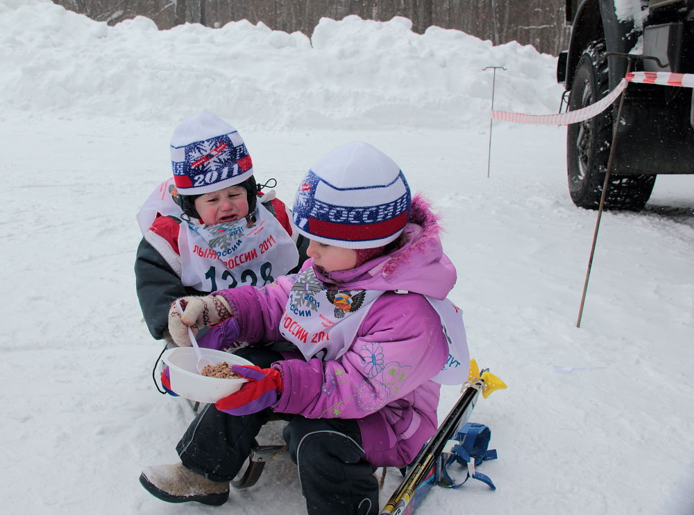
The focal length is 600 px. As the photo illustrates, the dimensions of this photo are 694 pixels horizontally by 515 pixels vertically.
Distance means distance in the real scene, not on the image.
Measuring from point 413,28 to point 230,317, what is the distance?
2412cm

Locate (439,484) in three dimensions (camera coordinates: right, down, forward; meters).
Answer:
(0.31, 0.76, 2.02)

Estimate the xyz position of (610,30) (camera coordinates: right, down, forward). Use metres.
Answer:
(1.86, -1.61, 4.26)

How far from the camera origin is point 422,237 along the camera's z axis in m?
1.85

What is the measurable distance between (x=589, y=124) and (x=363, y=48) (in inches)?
387

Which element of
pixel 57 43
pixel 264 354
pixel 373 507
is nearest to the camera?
pixel 373 507

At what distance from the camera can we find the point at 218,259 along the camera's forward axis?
7.86ft

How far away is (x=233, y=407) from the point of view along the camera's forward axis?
5.07 ft

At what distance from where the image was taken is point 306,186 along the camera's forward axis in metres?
1.82

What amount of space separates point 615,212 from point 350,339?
423cm

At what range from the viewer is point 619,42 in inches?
163

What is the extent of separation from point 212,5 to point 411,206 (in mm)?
25491

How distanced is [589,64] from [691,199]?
2.26 metres

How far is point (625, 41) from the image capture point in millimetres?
4102

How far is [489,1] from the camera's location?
2358cm

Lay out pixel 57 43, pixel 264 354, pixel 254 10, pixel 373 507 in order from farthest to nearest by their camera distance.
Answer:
pixel 254 10 → pixel 57 43 → pixel 264 354 → pixel 373 507

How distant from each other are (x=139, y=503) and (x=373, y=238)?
1083mm

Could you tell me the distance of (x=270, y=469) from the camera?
2064 millimetres

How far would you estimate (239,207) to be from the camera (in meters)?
2.43

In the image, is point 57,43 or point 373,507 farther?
point 57,43

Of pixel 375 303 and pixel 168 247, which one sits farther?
pixel 168 247

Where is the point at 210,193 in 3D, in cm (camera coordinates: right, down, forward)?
(-54, -25, 239)

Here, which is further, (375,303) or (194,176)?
(194,176)
